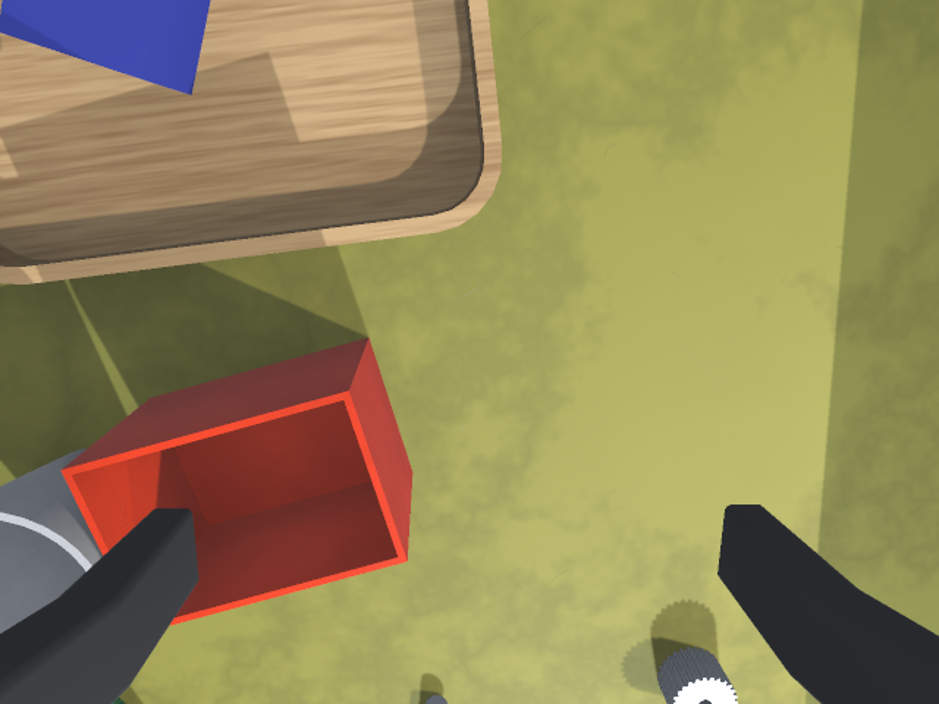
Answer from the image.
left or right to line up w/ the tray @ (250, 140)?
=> Left.
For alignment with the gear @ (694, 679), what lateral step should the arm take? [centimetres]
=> 11.6 cm to the right.
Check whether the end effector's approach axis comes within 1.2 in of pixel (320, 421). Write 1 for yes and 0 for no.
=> 0
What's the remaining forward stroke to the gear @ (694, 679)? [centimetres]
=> 16.1 cm.
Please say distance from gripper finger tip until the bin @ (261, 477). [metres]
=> 0.201 m.
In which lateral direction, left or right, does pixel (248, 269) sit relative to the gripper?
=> Left.
